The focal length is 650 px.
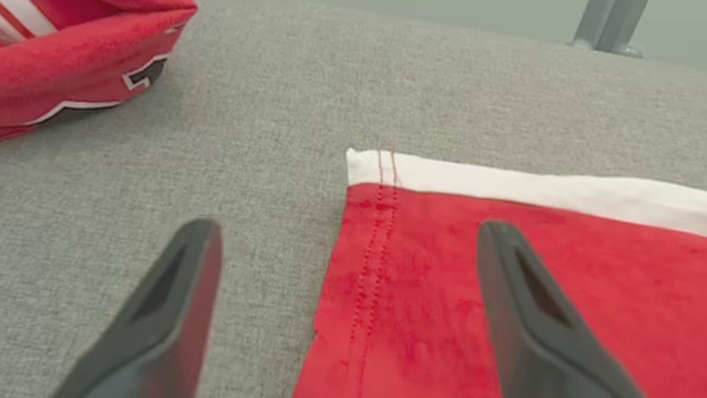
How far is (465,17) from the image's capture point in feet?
2.321

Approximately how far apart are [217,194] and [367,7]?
1.667 ft

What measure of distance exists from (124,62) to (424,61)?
169 millimetres

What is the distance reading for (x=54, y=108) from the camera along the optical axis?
239mm

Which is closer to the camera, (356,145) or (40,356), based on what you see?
(40,356)

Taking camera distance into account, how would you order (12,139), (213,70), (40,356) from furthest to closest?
(213,70), (12,139), (40,356)

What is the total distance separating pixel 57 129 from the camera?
0.254 metres

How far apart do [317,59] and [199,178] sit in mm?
119

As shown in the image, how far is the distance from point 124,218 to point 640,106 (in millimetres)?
268

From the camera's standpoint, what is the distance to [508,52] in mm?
386

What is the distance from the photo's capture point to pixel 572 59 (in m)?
0.388

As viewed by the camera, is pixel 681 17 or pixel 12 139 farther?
pixel 681 17

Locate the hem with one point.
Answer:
(369,281)

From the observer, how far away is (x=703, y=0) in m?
0.704

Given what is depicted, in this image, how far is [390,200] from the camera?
217mm

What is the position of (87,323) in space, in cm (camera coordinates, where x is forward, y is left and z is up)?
(18.9, 8.0, -3.7)

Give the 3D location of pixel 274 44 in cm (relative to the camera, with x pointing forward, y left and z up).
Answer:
(34.1, 4.2, 8.3)

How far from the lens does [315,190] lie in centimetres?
24.9
